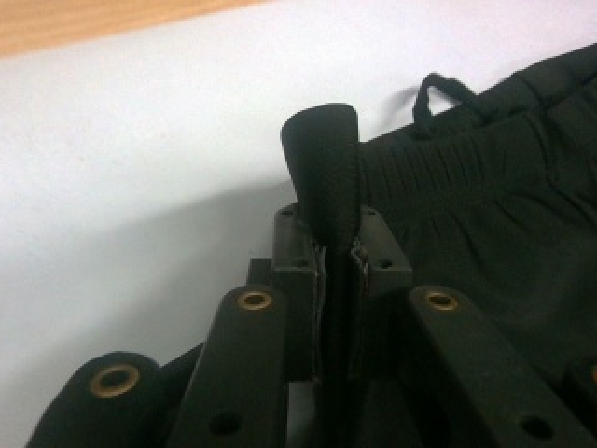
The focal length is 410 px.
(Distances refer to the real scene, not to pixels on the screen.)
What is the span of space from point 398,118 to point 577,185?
0.08 m

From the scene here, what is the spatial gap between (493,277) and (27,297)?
14.3 cm

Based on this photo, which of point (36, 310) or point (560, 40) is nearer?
point (36, 310)

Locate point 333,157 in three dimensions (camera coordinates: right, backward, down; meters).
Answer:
(0.007, -0.088, -0.014)

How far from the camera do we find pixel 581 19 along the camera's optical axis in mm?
262

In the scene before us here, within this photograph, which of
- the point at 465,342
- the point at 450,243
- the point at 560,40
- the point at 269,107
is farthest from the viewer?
the point at 560,40

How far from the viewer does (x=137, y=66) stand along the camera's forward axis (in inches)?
6.42

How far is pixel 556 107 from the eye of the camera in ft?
0.64

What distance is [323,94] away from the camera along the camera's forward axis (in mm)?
176

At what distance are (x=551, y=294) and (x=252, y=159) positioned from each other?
0.11 m

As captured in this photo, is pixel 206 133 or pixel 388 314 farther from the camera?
pixel 206 133

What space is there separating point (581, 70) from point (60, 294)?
26.1 centimetres

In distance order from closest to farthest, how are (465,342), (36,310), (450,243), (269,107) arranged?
(465,342)
(36,310)
(450,243)
(269,107)

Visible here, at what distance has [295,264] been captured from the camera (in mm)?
82

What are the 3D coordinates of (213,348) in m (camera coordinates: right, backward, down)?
(-0.013, -0.061, 0.019)

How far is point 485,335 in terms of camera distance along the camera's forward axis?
6.4 cm

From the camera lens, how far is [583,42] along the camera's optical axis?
24.8 centimetres

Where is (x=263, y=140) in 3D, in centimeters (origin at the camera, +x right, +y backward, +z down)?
(-1.4, -15.7, -3.2)

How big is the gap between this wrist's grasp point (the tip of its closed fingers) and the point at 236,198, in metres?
0.04

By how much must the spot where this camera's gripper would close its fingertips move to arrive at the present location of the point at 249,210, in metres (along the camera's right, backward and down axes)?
(-0.023, -0.027, -0.012)

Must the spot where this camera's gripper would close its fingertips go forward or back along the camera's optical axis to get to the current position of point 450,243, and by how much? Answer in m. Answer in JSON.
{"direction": "forward", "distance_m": 0.029}

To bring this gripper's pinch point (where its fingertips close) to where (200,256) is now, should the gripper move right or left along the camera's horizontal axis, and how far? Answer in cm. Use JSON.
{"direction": "left", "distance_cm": 3.7}

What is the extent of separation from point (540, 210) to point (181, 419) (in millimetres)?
165

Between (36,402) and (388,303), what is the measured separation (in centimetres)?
9.3

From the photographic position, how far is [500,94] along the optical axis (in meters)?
0.19

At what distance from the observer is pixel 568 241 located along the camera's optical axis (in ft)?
0.52

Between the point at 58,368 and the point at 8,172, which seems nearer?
the point at 58,368
